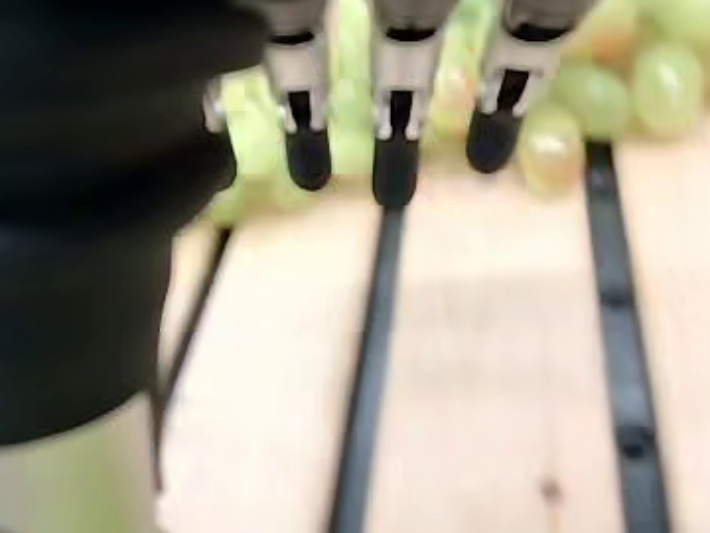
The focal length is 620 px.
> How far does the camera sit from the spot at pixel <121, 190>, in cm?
5.5 centimeters
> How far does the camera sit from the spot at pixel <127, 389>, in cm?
6.6 centimeters
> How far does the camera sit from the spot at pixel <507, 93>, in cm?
14.2 centimeters
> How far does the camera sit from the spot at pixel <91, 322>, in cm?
5.9 centimeters
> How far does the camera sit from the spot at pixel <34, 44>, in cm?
4.5 centimeters
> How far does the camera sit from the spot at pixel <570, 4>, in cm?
9.9 centimeters
